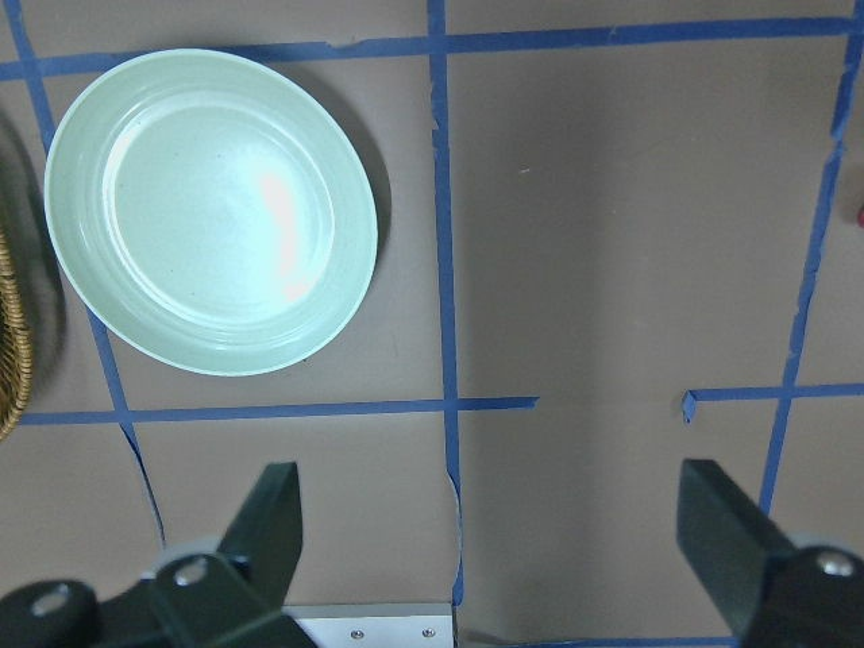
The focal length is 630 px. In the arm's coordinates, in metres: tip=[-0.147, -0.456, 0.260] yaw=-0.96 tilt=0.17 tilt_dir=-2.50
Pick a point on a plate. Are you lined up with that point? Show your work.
Plate: at (211, 208)
Spot straight below the gripper: (465, 232)
Error right in the picture ≈ -0.157 m
Error up in the picture ≈ 0.020 m
Picture right, in the arm's axes = (cos(yaw), sin(yaw)) = (cos(-0.96), sin(-0.96)) = (0.574, -0.819)
Picture up, in the arm's axes = (-sin(yaw), cos(yaw)) = (0.819, 0.574)
Move = error right × picture right + error up × picture up = -0.157 × (0.574, -0.819) + 0.020 × (0.819, 0.574) = (-0.074, 0.140) m
Target = tip + move = (-0.147, -0.456) + (-0.074, 0.140) = (-0.221, -0.316) m
Distance to move = √((-0.074)² + 0.140²) = 0.158 m
Lined up (within 0.02 m)? 0.158 ≥ 0.02, so no
